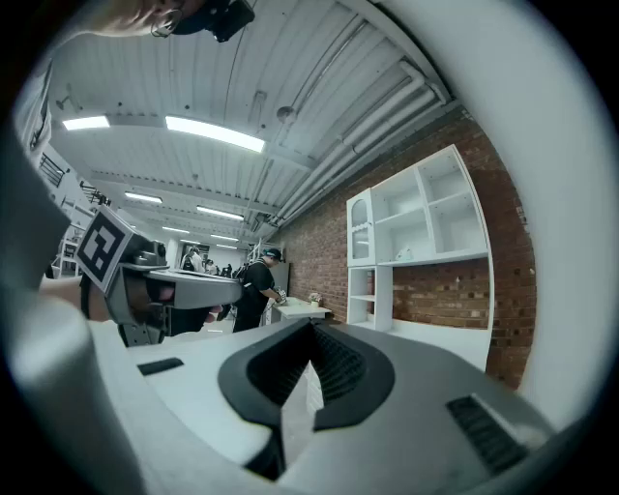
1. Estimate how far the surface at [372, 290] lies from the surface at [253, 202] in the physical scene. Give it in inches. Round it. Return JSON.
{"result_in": 128}
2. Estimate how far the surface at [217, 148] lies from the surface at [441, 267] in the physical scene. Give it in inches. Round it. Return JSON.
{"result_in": 118}
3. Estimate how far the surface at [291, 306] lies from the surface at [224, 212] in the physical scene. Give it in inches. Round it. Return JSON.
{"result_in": 105}
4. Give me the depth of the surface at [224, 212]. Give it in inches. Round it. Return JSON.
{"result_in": 121}
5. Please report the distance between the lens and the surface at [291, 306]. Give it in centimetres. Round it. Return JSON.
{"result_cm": 186}
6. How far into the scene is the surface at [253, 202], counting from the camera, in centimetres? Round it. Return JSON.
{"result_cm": 338}
